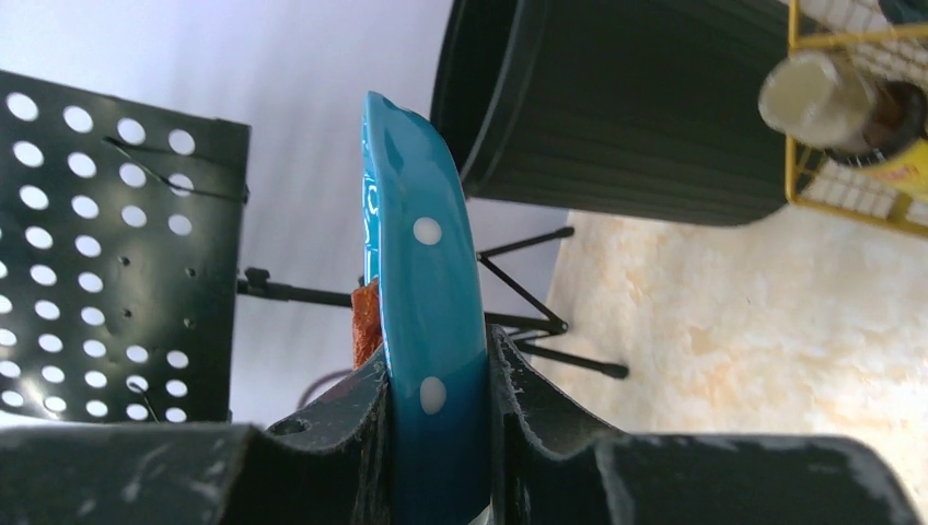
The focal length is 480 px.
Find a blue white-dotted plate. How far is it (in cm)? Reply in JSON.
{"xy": [420, 259], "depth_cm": 10.9}
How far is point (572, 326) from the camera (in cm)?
67.2
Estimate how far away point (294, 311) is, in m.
0.72
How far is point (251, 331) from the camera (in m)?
0.71
